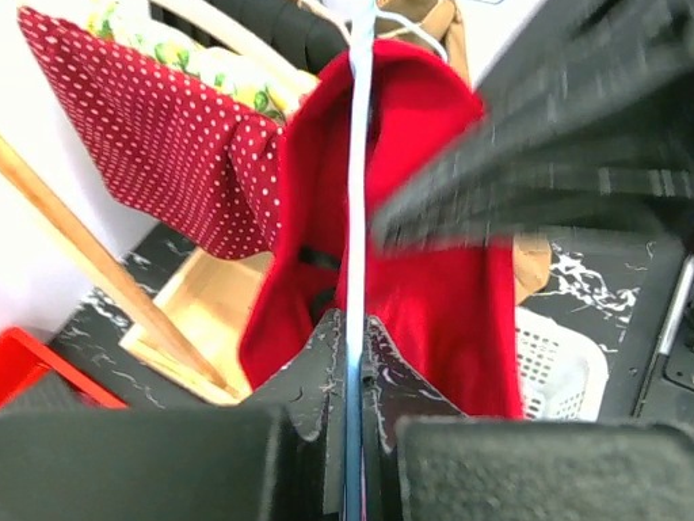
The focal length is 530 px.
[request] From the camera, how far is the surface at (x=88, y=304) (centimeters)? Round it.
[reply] About 81 centimetres.
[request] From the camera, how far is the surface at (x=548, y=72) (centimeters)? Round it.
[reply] About 11 centimetres.
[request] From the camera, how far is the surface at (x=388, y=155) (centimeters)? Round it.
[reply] About 14 centimetres.
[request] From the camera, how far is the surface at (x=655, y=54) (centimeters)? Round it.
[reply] About 9 centimetres.
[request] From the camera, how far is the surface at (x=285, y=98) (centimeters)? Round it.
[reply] About 47 centimetres.
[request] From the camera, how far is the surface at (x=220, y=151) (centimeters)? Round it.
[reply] About 43 centimetres.
